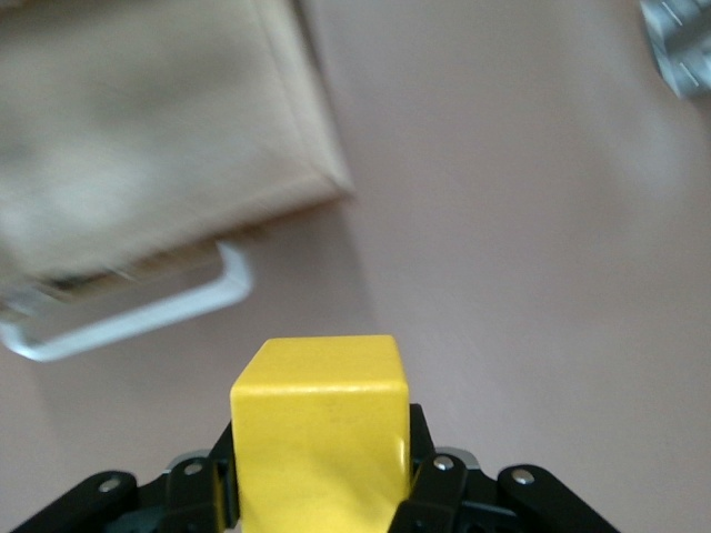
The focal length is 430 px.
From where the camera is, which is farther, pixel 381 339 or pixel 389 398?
pixel 381 339

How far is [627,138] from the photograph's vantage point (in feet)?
1.376

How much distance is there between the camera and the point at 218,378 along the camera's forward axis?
43.8cm

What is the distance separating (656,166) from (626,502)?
1.126 ft

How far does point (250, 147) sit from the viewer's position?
0.943ft

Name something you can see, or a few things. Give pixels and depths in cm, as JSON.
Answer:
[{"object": "white handle", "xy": [134, 318], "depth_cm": 28.6}, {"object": "yellow block", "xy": [319, 426], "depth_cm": 11.8}]

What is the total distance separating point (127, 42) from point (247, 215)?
0.149 metres

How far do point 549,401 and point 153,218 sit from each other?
1.314 ft

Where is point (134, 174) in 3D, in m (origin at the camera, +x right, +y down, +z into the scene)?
(-0.153, -0.064, 0.293)

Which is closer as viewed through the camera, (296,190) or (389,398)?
(389,398)

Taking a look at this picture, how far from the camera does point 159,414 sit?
44.0cm

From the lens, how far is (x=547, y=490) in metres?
0.101

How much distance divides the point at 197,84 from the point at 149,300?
241 millimetres

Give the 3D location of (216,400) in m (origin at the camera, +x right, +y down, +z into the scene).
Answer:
(-0.146, 0.135, 0.439)

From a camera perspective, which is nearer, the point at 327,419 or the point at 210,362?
the point at 327,419

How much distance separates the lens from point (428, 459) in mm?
117

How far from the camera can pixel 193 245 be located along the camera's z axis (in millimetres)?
259

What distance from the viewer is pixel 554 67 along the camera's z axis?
0.417 metres
